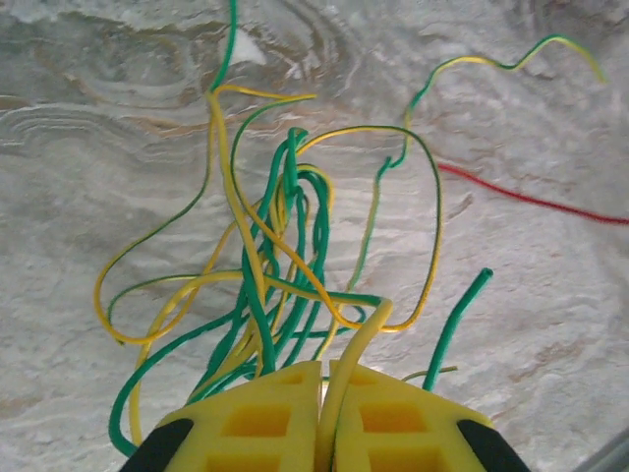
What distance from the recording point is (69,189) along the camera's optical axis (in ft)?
0.474

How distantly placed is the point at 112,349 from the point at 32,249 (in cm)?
4.7

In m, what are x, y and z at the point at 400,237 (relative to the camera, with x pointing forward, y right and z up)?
(0.208, 0.044, 0.000)

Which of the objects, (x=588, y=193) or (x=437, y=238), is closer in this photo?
(x=437, y=238)

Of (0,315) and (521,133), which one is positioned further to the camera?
(521,133)

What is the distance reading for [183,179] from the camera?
0.162 metres

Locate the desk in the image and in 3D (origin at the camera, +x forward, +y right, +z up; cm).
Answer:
(98,147), at (14.9, -8.6, 3.5)

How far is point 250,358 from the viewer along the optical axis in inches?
5.99

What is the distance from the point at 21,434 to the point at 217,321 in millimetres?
77

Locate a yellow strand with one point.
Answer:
(346,364)

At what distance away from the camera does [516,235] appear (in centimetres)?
24.8

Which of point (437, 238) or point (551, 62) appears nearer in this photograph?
point (437, 238)

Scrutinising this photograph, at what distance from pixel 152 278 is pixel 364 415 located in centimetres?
11.6

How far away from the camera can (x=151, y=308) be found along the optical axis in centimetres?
15.5

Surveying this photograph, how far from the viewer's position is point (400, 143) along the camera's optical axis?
0.211 metres

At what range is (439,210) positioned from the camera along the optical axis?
0.220m

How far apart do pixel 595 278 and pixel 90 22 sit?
34.1 cm

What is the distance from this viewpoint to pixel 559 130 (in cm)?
27.1

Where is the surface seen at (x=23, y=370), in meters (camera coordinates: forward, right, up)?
(0.136, -0.106, -0.048)
